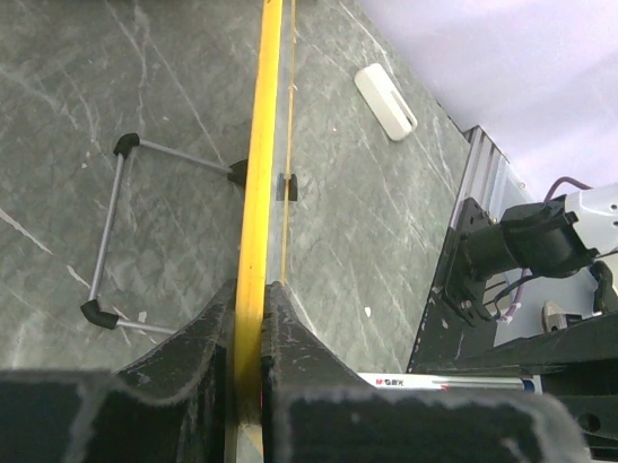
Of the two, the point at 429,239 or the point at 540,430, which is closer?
the point at 540,430

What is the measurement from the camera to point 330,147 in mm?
562

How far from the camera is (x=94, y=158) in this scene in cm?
35.8

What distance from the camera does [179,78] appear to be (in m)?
0.443

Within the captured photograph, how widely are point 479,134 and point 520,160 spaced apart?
0.092 metres

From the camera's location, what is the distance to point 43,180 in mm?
328

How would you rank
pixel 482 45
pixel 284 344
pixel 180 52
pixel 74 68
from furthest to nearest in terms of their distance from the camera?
pixel 482 45, pixel 180 52, pixel 74 68, pixel 284 344

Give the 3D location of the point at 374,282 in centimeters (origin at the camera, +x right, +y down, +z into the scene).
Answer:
(6.9, 5.5, 52.9)

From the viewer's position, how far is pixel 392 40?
2.658ft

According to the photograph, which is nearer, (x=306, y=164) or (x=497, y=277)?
(x=306, y=164)

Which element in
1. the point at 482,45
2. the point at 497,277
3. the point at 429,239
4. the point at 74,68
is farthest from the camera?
the point at 482,45

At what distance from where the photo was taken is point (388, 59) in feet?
2.383

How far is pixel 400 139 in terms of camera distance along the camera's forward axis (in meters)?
0.651

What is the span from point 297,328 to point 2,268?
0.873ft

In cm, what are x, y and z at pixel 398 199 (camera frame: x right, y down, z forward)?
(11.0, -4.0, 61.7)

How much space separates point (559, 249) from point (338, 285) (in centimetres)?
25.9

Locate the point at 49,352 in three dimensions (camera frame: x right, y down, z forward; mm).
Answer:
(-163, 76, 294)

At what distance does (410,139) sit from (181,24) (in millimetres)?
351

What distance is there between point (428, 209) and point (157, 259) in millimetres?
403

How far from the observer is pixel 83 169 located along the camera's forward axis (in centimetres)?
35.0

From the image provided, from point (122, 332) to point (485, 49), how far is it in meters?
0.688

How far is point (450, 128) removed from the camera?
2.567ft

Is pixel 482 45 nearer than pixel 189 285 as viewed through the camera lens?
No
